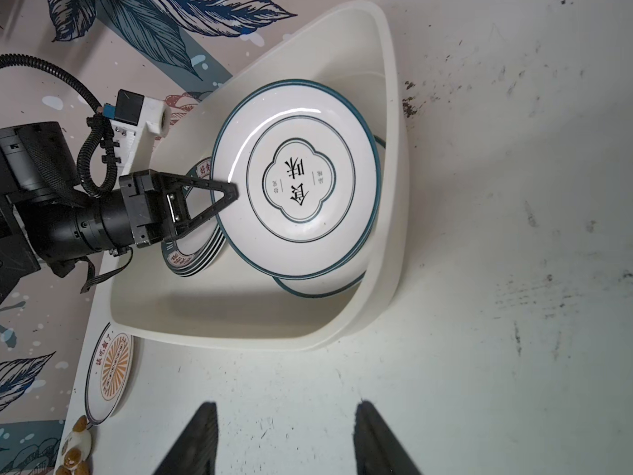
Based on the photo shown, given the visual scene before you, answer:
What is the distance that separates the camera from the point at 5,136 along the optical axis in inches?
9.28

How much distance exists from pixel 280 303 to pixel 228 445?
0.527ft

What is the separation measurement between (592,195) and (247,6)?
1.533 ft

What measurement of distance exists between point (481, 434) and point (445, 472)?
0.119 feet

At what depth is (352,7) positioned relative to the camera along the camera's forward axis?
303mm

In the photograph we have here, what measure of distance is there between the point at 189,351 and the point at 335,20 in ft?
1.416

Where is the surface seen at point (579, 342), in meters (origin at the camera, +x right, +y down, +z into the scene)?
(0.162, 0.061, 0.207)

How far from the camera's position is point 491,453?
0.212 meters

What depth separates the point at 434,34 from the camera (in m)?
0.350

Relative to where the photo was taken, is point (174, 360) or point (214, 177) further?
point (174, 360)

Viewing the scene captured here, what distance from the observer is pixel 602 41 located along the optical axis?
0.256 m

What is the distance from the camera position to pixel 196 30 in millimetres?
463

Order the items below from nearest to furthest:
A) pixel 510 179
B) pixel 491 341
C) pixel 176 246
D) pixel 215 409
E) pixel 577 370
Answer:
pixel 215 409 < pixel 577 370 < pixel 491 341 < pixel 510 179 < pixel 176 246

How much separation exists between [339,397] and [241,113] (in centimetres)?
28.5

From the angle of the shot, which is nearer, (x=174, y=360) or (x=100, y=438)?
(x=174, y=360)

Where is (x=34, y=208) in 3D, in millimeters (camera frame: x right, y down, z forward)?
(-270, -26, 264)

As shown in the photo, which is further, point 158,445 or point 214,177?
point 158,445

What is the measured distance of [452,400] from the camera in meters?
0.234

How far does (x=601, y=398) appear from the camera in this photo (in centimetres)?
19.4

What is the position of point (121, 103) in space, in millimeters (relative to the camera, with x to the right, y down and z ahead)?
(-194, -124, 284)

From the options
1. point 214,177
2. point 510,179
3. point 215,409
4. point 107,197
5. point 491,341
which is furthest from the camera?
point 214,177

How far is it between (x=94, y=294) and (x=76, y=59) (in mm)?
519

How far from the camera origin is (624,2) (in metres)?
0.256
